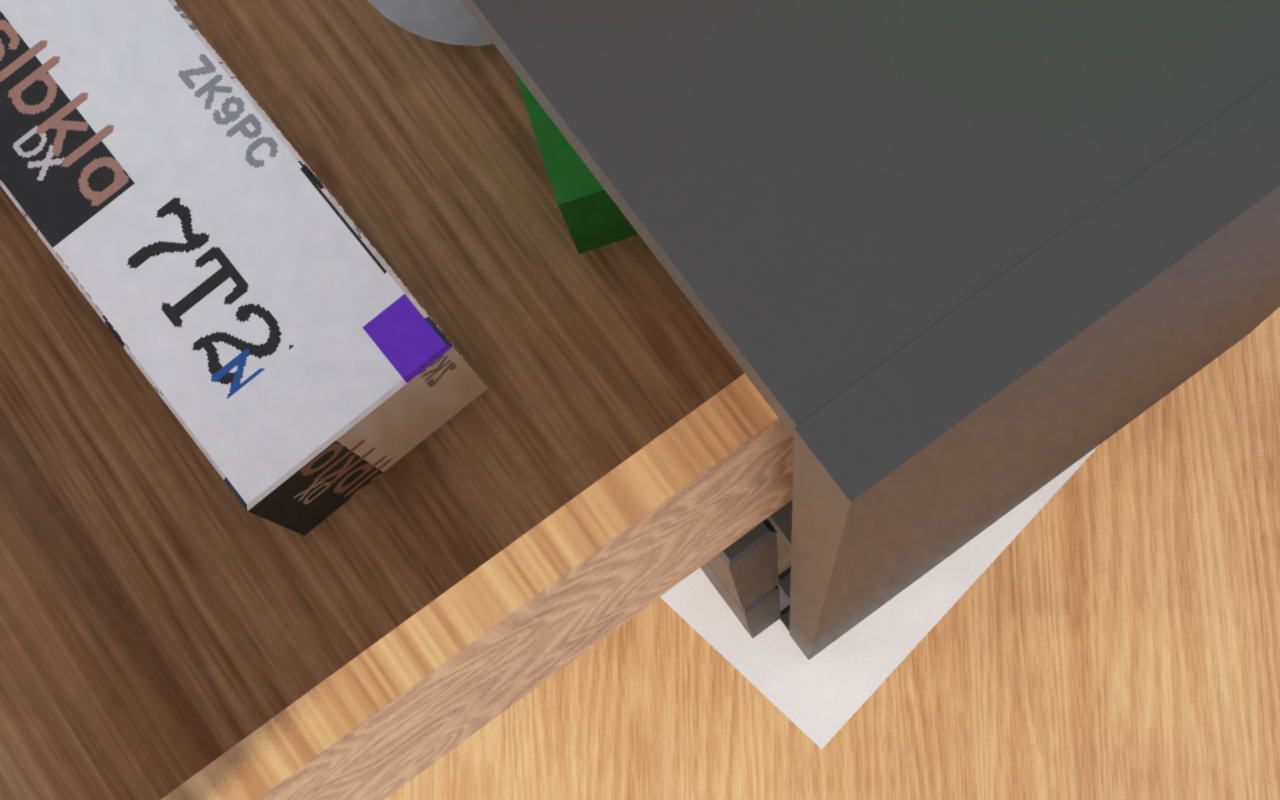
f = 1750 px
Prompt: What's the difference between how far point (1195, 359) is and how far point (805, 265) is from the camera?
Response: Just about 292 mm.

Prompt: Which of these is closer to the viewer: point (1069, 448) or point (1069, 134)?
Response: The closer one is point (1069, 134).

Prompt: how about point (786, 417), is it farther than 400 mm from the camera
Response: No.

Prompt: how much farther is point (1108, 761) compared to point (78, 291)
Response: By about 235 mm.

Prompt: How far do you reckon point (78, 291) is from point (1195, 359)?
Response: I'd say 313 mm.

